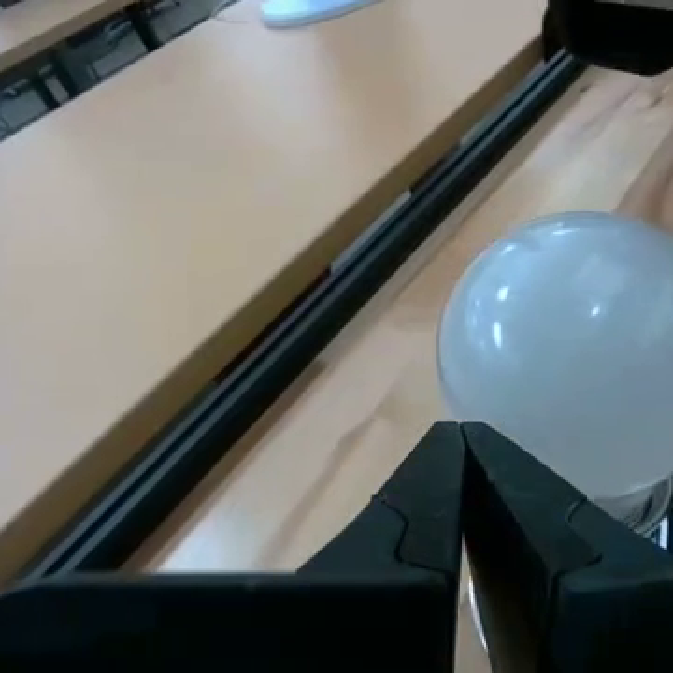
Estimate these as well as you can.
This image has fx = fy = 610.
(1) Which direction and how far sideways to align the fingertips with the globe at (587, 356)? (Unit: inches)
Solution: 0.9 in right
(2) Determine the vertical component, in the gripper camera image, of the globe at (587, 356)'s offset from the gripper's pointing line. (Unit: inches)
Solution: 0.6 in up
